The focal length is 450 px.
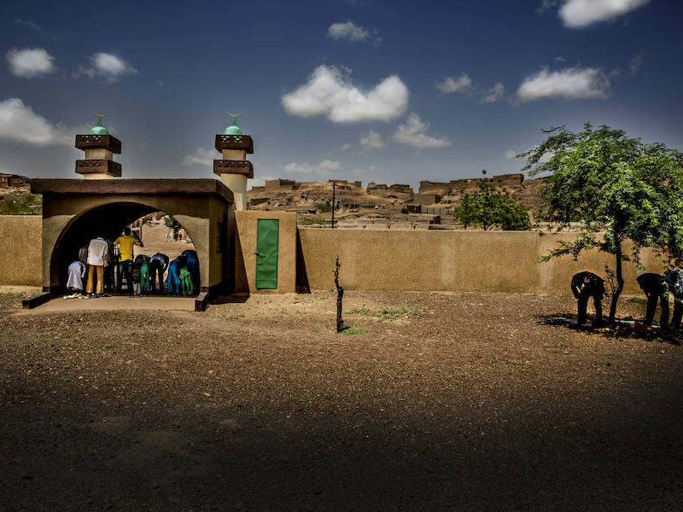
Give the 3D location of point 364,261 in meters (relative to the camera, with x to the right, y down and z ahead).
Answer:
(0.69, 0.17, 13.31)

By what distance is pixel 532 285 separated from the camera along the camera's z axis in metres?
13.4

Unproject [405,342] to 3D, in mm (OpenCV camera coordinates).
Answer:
(1094, 1480, 7698)

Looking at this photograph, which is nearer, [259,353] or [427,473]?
[427,473]

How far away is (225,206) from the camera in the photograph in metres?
12.4

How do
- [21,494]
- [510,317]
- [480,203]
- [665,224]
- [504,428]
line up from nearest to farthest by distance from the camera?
[21,494], [504,428], [665,224], [510,317], [480,203]

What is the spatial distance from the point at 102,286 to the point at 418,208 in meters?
40.3

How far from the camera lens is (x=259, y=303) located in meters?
11.2

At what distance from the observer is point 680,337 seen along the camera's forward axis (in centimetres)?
853

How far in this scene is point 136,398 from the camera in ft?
16.0

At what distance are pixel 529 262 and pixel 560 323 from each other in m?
4.06

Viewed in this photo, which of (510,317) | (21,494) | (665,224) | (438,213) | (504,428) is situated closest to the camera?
(21,494)

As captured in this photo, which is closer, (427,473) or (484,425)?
(427,473)

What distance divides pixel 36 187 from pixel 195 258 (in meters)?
4.03

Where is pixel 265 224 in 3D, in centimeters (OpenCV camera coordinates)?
(-211, -86, 1238)

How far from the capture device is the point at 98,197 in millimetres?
10366

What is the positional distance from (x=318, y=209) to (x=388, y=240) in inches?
1597

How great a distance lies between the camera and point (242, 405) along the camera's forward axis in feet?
15.7

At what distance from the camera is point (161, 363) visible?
20.0ft

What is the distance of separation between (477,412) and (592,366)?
2.83 m

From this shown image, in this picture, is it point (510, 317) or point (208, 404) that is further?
point (510, 317)

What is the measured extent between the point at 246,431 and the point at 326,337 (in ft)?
12.2

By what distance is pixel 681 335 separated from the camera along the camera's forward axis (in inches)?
341
